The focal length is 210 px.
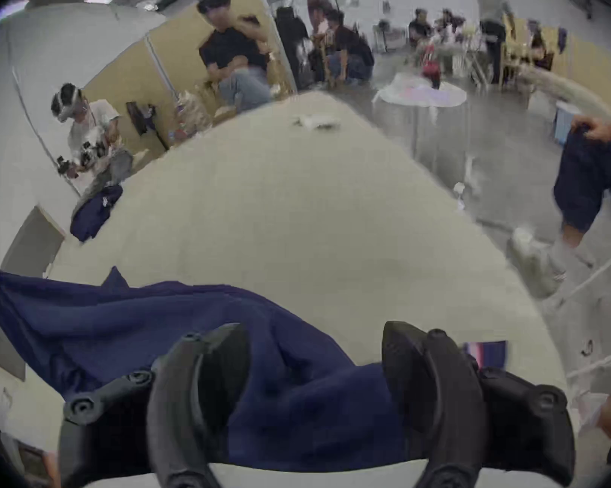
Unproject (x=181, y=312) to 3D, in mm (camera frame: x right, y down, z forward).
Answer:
(-131, 73, 195)

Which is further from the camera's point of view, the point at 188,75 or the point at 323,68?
the point at 323,68

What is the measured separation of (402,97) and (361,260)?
0.615m

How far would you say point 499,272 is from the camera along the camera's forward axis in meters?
0.154

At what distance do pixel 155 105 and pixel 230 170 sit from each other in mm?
1777

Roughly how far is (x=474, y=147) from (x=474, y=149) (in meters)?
0.028

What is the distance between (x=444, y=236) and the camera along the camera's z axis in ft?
0.652

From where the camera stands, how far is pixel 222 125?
732 millimetres

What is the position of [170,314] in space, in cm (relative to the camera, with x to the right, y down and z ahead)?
(-14.5, 7.7, 19.5)

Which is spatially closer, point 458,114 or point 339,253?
point 339,253

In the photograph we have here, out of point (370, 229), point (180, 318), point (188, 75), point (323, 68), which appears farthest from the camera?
point (323, 68)

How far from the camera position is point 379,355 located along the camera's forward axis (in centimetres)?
15.2

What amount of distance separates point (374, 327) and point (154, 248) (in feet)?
1.251

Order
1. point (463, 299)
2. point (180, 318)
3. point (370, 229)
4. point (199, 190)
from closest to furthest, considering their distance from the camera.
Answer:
point (463, 299) < point (180, 318) < point (370, 229) < point (199, 190)

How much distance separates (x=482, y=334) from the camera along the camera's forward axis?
13.0cm

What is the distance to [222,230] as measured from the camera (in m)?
0.302

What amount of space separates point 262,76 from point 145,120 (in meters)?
1.167

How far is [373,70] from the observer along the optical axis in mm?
1901

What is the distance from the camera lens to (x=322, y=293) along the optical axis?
0.201m

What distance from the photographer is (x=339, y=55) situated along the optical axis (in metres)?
1.759

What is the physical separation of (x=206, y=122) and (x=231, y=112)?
492 mm

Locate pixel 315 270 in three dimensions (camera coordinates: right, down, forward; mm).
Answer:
(11, 27, 220)

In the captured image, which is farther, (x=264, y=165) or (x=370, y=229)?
(x=264, y=165)
